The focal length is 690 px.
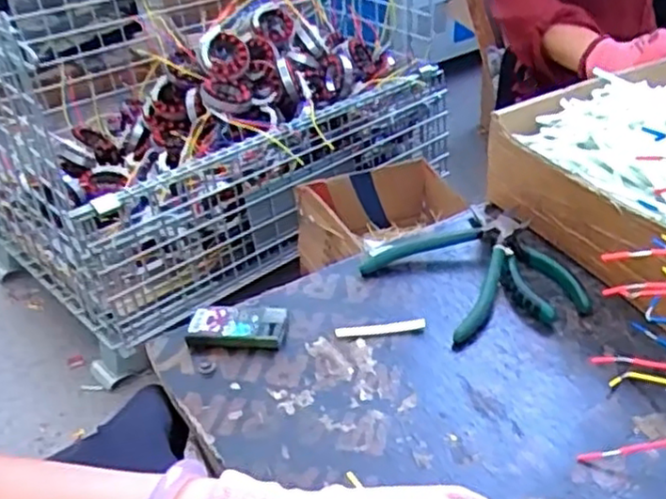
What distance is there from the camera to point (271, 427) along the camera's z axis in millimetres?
458

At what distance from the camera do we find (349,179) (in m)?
1.21

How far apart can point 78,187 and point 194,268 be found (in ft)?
1.02

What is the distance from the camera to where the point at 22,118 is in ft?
3.94

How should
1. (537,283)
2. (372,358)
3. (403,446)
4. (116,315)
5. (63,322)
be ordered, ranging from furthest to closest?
(63,322), (116,315), (537,283), (372,358), (403,446)

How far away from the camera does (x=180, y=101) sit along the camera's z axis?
4.631 feet

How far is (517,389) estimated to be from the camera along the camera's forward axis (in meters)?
0.46

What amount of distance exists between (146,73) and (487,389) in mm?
1525

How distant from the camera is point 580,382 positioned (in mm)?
464

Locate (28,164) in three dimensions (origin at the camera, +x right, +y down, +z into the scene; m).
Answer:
(-0.497, -0.140, 1.252)

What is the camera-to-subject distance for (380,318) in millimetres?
527

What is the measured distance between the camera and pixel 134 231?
3.783 ft

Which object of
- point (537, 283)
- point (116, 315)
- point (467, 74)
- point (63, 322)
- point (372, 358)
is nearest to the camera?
point (372, 358)

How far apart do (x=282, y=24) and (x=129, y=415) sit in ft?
3.59

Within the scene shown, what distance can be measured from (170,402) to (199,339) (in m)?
0.05

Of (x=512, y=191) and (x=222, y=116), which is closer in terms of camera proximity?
(x=512, y=191)

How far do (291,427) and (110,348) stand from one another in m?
0.83

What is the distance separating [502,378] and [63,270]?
3.283 ft

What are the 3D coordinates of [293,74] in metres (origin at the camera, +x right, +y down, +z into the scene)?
(-0.069, -0.333, 1.345)

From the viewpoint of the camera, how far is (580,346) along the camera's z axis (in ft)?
1.61

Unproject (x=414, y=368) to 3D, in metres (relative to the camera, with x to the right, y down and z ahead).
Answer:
(0.059, 0.087, 0.492)

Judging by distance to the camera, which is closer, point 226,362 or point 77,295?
point 226,362

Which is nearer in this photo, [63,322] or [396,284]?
[396,284]
